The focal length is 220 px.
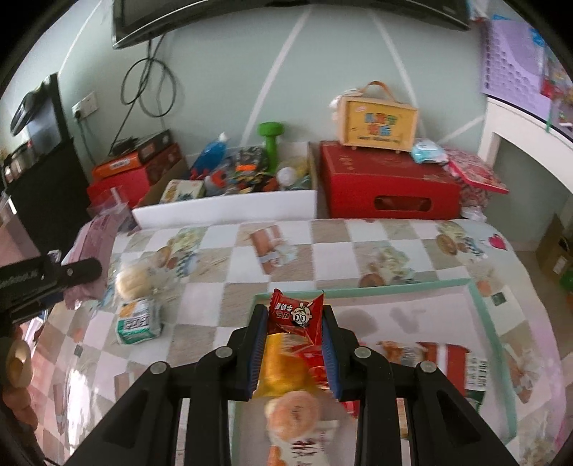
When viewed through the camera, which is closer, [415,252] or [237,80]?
[415,252]

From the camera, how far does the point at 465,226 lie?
1.112 feet

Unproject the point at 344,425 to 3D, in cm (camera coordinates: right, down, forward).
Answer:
(5.1, 16.3, 15.7)

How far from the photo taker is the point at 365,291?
0.797 ft

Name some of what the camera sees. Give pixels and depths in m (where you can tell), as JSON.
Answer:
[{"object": "yellow pack", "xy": [282, 365], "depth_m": 0.170}, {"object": "wrapped bun", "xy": [134, 280], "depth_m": 0.253}, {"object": "green-and-white pack", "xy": [138, 321], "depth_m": 0.224}, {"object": "green-rimmed tray", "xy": [488, 324]}, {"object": "red-and-white pack", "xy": [455, 365], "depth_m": 0.139}, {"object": "small red candy", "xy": [295, 315], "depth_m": 0.119}]

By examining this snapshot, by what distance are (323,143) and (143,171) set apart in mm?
506

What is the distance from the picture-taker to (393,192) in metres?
0.422

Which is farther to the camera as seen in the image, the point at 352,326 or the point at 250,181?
the point at 250,181

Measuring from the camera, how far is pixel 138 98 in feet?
1.475

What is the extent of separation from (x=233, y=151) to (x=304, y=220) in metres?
0.371

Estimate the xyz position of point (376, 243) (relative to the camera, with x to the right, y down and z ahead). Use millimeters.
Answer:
(135, -15, 328)

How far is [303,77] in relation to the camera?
0.461 meters

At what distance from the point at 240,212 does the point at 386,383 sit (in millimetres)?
389

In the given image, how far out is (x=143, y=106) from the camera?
47.5 cm

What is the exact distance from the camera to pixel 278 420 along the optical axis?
13.4cm

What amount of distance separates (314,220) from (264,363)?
265mm

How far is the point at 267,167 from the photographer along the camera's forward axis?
1.974 feet

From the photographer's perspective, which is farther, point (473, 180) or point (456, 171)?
point (456, 171)
